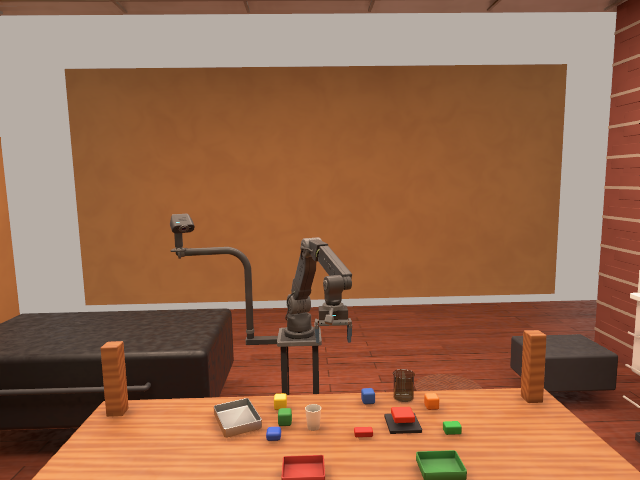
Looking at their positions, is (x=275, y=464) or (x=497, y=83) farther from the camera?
(x=497, y=83)

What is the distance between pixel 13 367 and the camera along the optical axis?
2418 mm

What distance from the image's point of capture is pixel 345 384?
3.469 m

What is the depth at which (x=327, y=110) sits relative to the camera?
5.635 metres

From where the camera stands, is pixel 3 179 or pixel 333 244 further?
pixel 333 244

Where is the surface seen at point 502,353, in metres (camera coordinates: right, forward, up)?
(1.655, 4.028, -1.030)

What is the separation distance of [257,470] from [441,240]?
16.668 feet

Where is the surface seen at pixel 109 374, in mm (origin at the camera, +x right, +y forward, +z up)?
(-689, 1454, -440)

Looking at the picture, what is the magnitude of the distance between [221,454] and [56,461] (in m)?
0.457

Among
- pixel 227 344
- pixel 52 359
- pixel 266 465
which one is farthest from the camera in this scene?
pixel 227 344

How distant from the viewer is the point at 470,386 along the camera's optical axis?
89.86 inches

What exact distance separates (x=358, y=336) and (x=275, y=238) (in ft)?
6.274

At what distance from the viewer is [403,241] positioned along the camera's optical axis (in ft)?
19.322

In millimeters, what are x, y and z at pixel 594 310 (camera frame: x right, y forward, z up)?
(3257, 5268, -837)

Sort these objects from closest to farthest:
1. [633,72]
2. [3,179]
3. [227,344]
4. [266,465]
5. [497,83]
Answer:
[266,465] → [227,344] → [633,72] → [3,179] → [497,83]

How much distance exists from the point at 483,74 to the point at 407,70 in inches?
38.33

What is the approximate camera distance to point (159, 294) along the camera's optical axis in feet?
19.288

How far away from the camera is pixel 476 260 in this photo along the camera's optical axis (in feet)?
19.537

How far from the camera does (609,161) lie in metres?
3.883

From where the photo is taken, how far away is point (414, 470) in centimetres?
117.5

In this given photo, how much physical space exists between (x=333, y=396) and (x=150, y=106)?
5.049m

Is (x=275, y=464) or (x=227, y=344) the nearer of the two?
(x=275, y=464)

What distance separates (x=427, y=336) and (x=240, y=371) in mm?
1917
